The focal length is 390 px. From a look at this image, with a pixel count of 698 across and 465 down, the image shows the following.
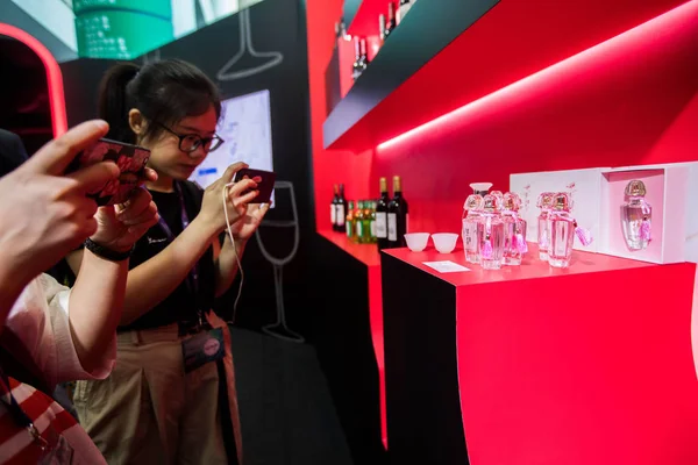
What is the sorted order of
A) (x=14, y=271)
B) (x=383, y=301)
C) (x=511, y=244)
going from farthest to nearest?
(x=383, y=301)
(x=511, y=244)
(x=14, y=271)

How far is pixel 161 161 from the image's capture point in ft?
3.52

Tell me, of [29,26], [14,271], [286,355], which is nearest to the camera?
[14,271]

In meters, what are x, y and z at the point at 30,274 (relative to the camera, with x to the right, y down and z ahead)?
(-0.31, 0.04, 0.38)

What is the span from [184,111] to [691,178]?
115 cm

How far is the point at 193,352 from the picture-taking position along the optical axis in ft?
3.39

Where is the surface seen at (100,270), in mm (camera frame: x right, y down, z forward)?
(-448, 68, 699)

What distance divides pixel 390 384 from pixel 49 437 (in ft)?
2.57

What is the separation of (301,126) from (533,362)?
3.02m

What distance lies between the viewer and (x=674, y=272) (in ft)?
2.33

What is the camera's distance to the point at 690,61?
691 mm

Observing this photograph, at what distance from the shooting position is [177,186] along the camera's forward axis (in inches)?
46.3

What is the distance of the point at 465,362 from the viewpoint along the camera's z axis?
0.69 meters

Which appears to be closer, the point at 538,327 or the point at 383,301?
the point at 538,327

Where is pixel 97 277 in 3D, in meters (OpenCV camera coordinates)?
(-0.45, 0.08, 0.70)

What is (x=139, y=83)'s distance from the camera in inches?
43.0

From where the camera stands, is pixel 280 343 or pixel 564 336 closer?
pixel 564 336

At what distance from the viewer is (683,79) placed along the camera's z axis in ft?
2.31

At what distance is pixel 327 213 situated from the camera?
3336 millimetres

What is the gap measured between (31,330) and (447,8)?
0.95 m

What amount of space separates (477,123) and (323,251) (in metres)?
1.59

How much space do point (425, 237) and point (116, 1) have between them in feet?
11.6
